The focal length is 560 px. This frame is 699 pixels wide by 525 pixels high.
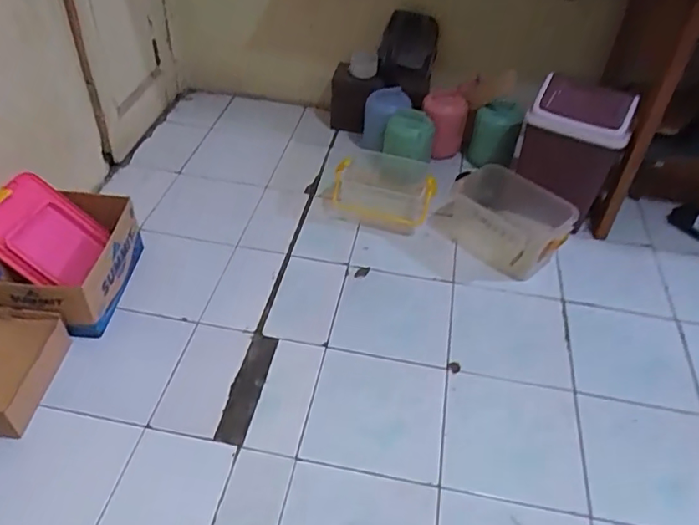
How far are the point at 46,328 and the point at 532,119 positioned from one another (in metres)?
1.404

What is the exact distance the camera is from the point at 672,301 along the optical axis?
1.563 metres

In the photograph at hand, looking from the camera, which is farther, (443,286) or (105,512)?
(443,286)

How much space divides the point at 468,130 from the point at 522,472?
1175 millimetres

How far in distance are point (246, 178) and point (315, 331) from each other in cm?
64.3

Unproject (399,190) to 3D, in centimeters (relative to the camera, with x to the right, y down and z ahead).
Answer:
(15.0, -21.8, 170.0)

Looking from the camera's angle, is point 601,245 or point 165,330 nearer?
point 165,330

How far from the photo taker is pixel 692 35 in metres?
1.444

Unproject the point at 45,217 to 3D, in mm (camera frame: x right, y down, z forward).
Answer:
(-720, -106, 1336)

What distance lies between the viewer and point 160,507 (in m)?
1.116

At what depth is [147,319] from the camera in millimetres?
1380

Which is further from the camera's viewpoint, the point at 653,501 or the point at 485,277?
the point at 485,277

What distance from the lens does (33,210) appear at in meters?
1.329

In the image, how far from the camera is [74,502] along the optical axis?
1.125m

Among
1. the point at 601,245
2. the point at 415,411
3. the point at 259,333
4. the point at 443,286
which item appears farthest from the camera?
the point at 601,245

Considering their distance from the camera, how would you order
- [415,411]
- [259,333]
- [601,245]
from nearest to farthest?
[415,411] < [259,333] < [601,245]

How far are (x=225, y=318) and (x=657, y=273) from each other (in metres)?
1.246

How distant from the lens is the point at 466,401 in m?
1.285

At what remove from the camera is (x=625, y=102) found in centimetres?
153.0

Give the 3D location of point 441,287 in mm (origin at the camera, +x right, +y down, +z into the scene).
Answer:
(251, 67, 1532)

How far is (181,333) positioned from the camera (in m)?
1.368

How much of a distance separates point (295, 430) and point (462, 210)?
2.600 feet

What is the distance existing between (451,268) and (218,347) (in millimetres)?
660
